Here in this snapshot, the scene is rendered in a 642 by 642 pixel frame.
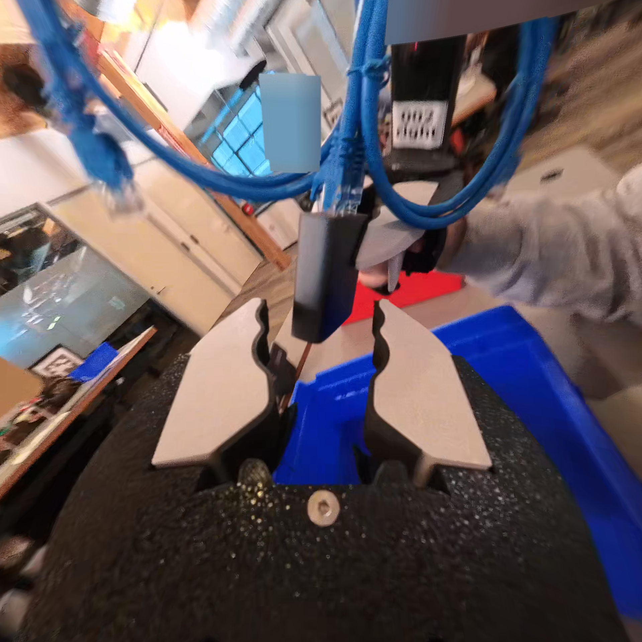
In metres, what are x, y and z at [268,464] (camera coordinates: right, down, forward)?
(-0.059, 0.161, 0.304)

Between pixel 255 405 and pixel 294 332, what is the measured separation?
6.4cm

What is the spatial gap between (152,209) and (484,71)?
4374 mm

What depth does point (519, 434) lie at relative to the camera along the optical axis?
6.7 centimetres

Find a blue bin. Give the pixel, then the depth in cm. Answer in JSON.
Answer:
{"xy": [514, 375], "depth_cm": 30.9}

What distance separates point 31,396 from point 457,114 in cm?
242.4

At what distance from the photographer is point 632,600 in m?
0.17

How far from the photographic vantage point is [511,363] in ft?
0.99

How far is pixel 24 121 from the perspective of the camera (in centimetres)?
309.2

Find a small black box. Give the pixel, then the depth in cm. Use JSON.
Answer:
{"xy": [324, 274], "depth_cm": 11.8}

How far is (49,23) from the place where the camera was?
7.6 cm

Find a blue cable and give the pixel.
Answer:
[347,174]

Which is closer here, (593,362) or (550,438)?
(550,438)

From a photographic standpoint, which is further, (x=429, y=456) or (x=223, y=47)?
(x=223, y=47)

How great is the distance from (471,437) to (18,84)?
4937 millimetres

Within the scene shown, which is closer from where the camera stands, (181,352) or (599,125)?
(599,125)

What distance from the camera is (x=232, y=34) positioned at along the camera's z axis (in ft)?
13.81

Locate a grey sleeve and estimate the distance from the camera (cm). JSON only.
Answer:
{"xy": [542, 257], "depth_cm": 25.7}

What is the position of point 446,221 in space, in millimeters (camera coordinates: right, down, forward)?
(66, -53, 142)

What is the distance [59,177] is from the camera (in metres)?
3.29

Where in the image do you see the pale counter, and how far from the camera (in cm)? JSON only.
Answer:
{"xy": [604, 410], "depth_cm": 24.8}

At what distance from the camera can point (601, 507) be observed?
209mm
